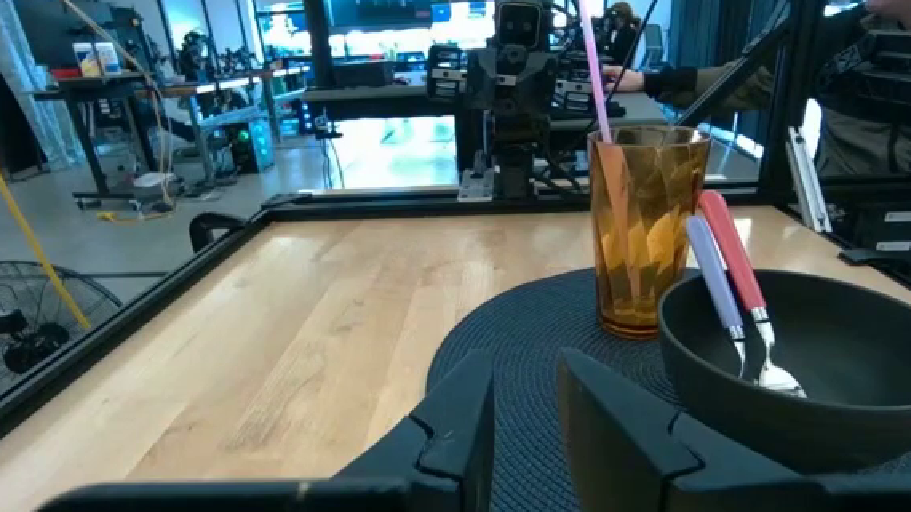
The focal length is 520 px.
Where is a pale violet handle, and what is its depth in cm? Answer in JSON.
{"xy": [704, 247], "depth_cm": 35.5}
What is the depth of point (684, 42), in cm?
469.4
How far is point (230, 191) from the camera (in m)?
4.213
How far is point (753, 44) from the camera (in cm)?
66.2
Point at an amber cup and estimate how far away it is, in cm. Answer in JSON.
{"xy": [648, 168], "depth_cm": 36.7}
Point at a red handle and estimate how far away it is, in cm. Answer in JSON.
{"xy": [712, 200], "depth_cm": 37.3}
